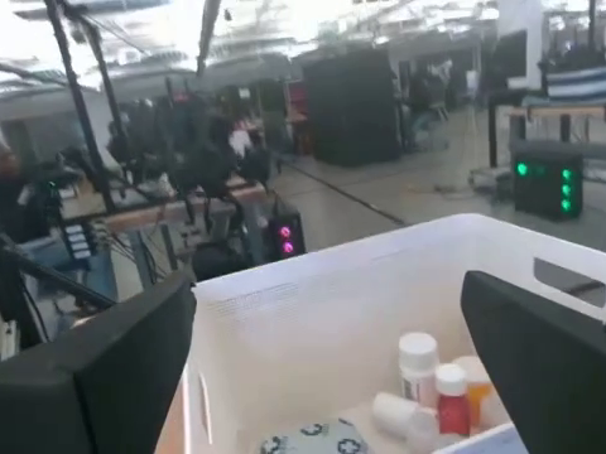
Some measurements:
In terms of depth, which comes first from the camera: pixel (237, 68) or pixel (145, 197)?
pixel (145, 197)
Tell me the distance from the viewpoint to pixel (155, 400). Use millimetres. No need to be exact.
roughly 82 millimetres
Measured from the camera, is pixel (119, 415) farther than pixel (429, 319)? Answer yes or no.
no
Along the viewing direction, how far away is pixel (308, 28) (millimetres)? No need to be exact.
roughly 4762 millimetres
